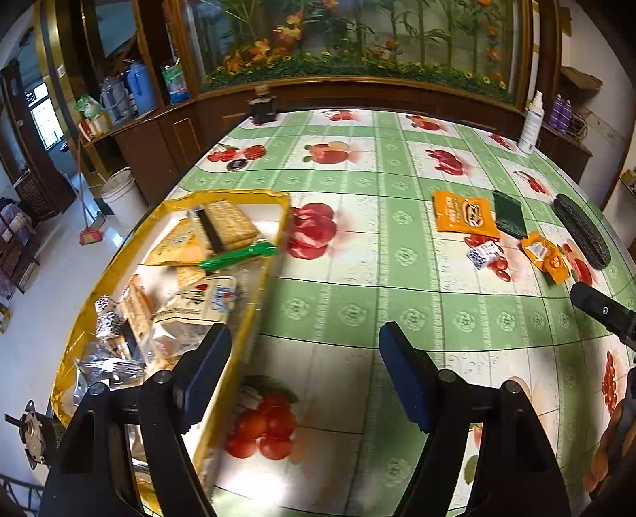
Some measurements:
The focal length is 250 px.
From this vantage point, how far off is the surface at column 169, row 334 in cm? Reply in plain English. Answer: I'd estimate 14.3 cm.
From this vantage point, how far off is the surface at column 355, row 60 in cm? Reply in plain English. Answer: I'd estimate 93.5 cm.
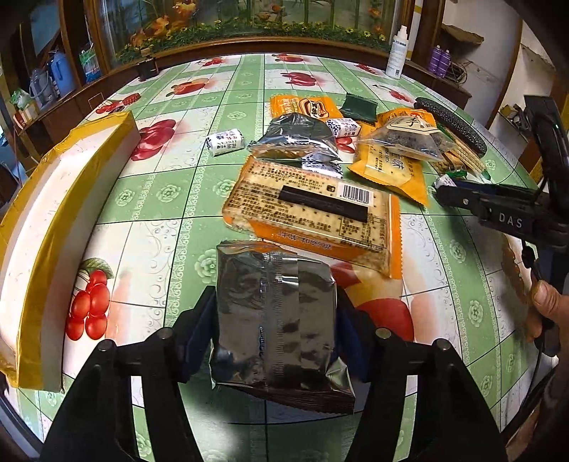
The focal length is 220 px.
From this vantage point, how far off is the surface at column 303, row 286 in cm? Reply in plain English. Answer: I'd estimate 10.0 cm.
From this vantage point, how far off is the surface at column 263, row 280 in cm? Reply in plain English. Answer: I'd estimate 10.2 cm.
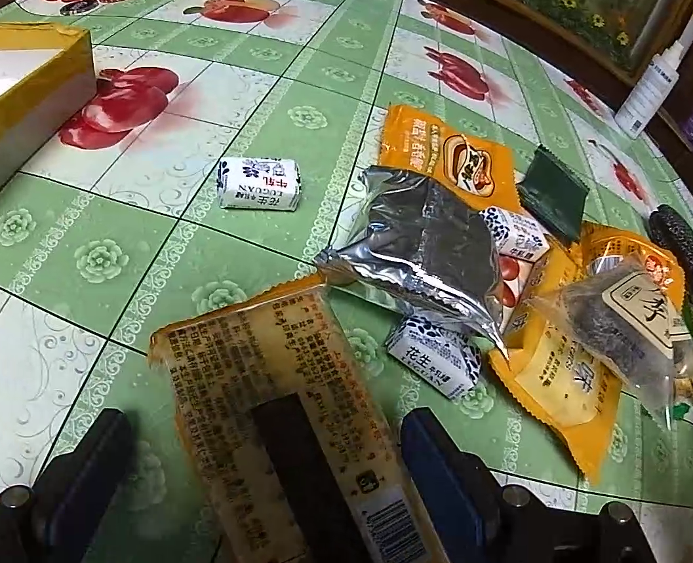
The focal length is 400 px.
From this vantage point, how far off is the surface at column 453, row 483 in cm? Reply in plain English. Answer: I'd estimate 8.2 cm.
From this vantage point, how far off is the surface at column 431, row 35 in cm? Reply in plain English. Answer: I'd estimate 36.9 cm.
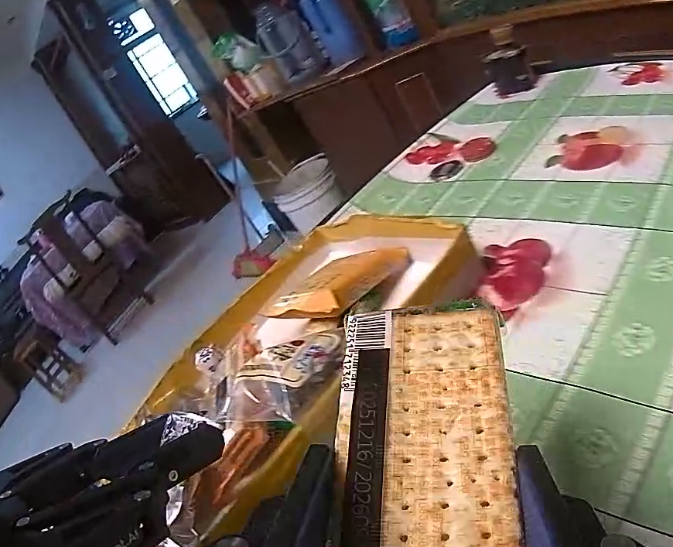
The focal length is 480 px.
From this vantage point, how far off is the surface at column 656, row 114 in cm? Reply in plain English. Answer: I'd estimate 37.5 cm.
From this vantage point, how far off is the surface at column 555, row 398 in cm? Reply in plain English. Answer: I'd estimate 21.8 cm.
